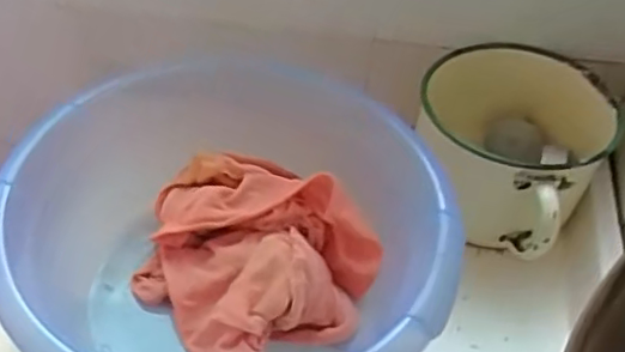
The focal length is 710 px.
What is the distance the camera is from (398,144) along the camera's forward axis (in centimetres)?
54.0

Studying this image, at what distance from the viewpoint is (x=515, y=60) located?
63.0cm

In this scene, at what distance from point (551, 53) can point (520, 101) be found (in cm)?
4.6

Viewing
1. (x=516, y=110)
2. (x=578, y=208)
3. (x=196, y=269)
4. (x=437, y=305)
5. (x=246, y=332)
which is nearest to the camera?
(x=437, y=305)

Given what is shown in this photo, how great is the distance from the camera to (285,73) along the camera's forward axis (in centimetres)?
56.4

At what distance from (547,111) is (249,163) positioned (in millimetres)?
263

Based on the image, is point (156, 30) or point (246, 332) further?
point (156, 30)

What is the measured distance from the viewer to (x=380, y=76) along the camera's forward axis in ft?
2.205

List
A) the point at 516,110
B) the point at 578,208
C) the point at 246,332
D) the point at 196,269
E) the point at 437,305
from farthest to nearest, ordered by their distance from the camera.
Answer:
the point at 516,110
the point at 578,208
the point at 196,269
the point at 246,332
the point at 437,305

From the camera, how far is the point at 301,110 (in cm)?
56.8

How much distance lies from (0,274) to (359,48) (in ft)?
1.254

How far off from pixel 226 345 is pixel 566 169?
27.3cm

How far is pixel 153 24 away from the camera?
67.5cm

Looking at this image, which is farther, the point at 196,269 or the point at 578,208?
the point at 578,208

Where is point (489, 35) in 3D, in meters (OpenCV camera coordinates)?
(0.145, -0.116, 0.634)

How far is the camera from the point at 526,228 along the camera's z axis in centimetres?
57.5

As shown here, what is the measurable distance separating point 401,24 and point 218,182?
214 mm

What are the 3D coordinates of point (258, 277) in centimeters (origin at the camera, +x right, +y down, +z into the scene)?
(-3.9, 7.2, 49.8)

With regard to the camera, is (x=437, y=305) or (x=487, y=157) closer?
(x=437, y=305)

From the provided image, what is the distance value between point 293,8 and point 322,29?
0.032 metres

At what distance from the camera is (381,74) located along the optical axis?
0.671 m

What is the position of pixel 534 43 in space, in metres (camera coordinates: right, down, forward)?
(0.183, -0.109, 0.639)

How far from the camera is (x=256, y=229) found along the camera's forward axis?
53.7 centimetres
